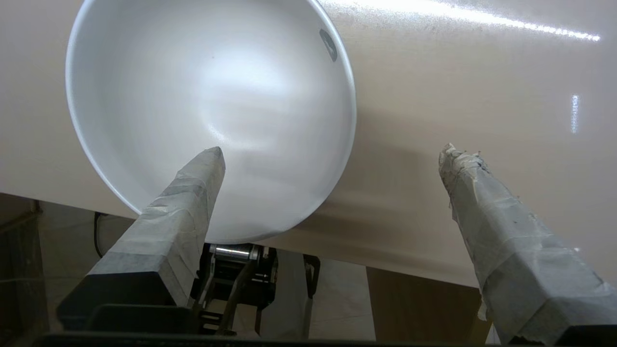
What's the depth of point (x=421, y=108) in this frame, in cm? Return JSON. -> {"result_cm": 16.6}
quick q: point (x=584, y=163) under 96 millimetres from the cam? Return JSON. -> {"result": false}
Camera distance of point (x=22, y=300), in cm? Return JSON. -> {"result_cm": 154.2}
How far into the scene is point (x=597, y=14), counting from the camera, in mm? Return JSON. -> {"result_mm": 149}
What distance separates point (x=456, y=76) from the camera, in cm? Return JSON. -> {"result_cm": 15.9}
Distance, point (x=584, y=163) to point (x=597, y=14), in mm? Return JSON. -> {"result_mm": 76}
